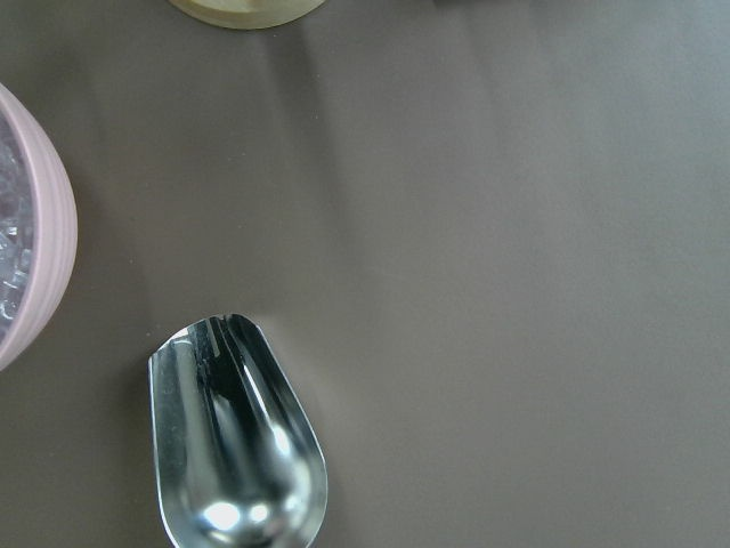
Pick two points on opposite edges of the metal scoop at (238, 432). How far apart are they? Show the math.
Physical size ≈ 9.2 cm
Edge pixels: (154, 438), (310, 428)
Apparent size = √((310 - 154)² + (438 - 428)²) = 156 px
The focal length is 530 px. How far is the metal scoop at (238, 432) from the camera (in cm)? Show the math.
Distance = focal length × physical size / apparent size = 530 × 9.2 / 156 = 31.3 cm
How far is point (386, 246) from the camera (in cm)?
33.3
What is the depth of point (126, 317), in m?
0.33
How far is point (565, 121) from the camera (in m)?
0.33
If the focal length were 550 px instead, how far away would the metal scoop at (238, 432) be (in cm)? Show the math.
Distance = focal length × physical size / apparent size = 550 × 9.2 / 156 = 32.4 cm
